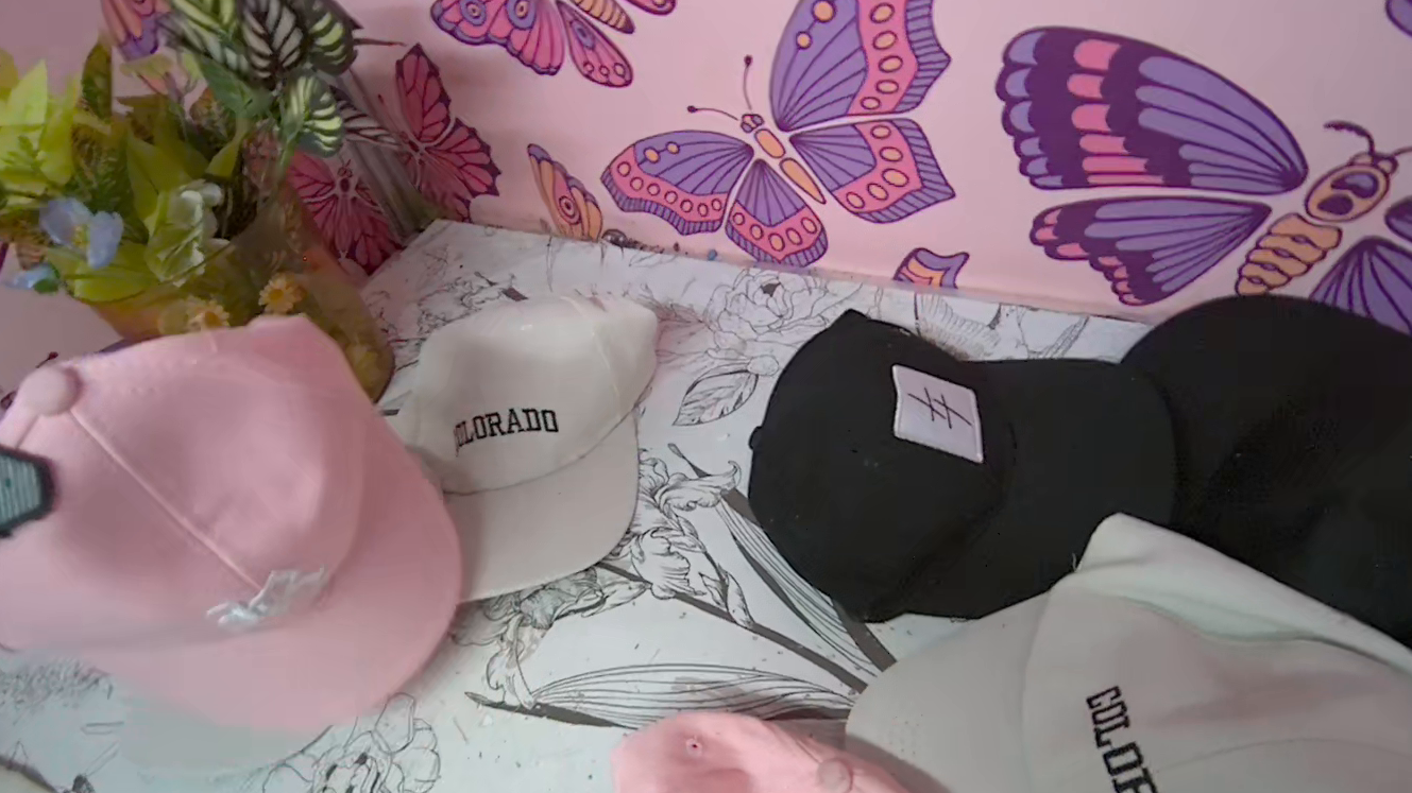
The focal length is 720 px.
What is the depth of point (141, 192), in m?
0.47
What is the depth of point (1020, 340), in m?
0.47
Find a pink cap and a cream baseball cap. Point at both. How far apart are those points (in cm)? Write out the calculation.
Pink cap: pixel (237, 565), depth ~ 25.4 cm
Cream baseball cap: pixel (534, 375), depth ~ 45.5 cm
Offset in the image plane ~ 10.9 cm
Depth offset = 45.5 - 25.4 = 20.1 cm
Straight-line distance = sqrt(offset in the image plane**2 + depth offset**2) = sqrt(10.9**2 + 20.1**2) = 22.9 cm
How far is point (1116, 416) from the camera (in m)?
0.39
